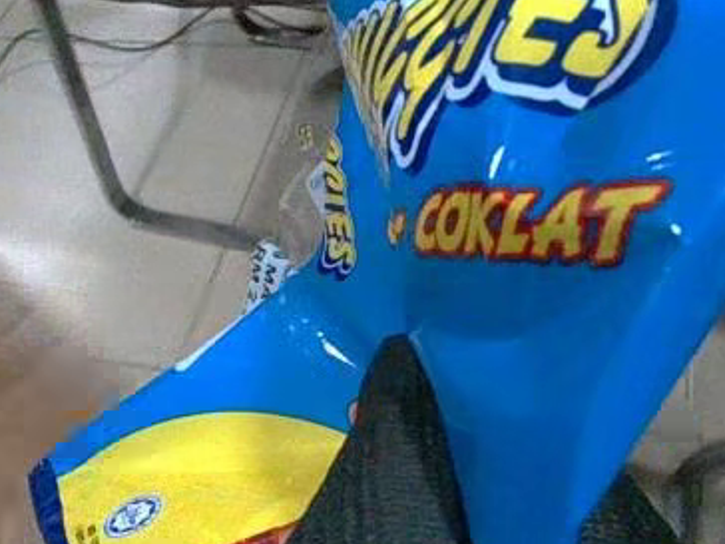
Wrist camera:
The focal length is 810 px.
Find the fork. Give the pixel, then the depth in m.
There isn't a fork in this view.

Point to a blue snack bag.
column 566, row 236

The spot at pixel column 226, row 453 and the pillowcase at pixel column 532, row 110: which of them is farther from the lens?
I can't see the pillowcase here.

